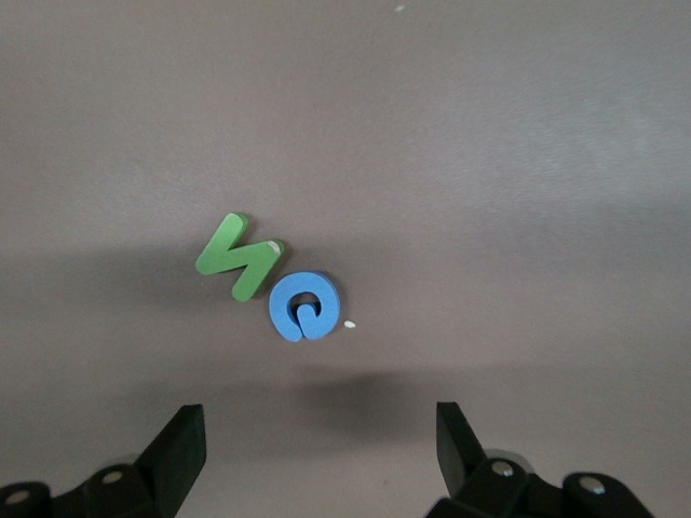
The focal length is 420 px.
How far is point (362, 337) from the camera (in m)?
0.193
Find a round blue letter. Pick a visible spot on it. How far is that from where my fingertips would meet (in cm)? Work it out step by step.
Where the fingertips would meet: at (320, 412), depth ≈ 16.4 cm
Round blue letter: at (301, 305), depth ≈ 18.7 cm
Ahead = object depth - fingertip depth = 18.7 - 16.4 = 2.3 cm
Right of the fingertips ≈ -1.0 cm
Down from the fingertips ≈ -4.0 cm
Distance = sqrt(ahead^2 + right^2 + down^2) = sqrt(2.3^2 + (-1.0)^2 + (-4.0)^2) = 4.7 cm
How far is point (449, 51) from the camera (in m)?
0.177
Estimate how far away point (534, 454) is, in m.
0.193
